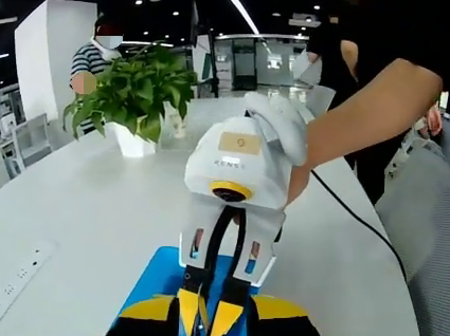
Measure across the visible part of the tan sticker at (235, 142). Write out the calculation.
Physical size ≈ 2.4 cm
Opposite edges: (220, 141), (260, 145)
Size in pixels = sqrt((260 - 220)^2 + (145 - 141)^2) = 40 px
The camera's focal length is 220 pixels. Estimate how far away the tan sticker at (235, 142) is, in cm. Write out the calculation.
Distance from the camera = focal length * physical size / size in pixels = 220 * 2.4 / 40 = 13.2 cm
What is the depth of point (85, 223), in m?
0.39
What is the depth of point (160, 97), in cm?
54.7
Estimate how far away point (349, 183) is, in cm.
44.8
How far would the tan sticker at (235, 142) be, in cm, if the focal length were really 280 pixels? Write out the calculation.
Distance from the camera = focal length * physical size / size in pixels = 280 * 2.4 / 40 = 16.8 cm
